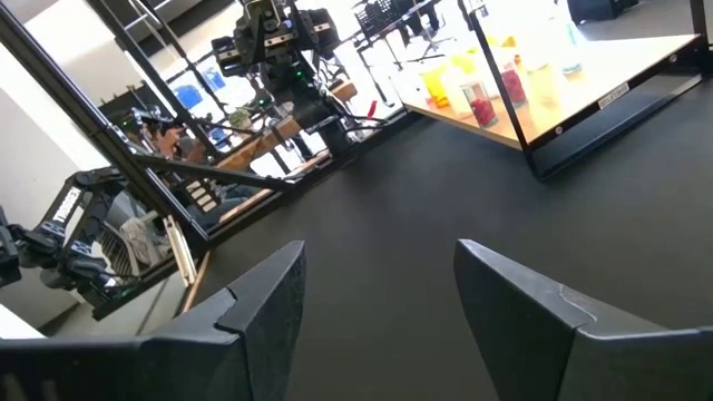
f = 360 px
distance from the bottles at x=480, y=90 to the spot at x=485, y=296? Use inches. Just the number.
17.1
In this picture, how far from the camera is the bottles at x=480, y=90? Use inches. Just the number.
18.5
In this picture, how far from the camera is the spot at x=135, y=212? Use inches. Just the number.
32.5
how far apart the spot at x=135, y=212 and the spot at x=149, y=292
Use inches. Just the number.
7.3
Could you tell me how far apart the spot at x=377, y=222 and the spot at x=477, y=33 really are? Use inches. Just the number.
9.6
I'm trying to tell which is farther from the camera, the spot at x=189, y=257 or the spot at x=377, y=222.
spot at x=189, y=257
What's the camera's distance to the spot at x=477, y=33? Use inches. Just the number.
12.0
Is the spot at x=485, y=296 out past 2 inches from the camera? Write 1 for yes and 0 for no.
1
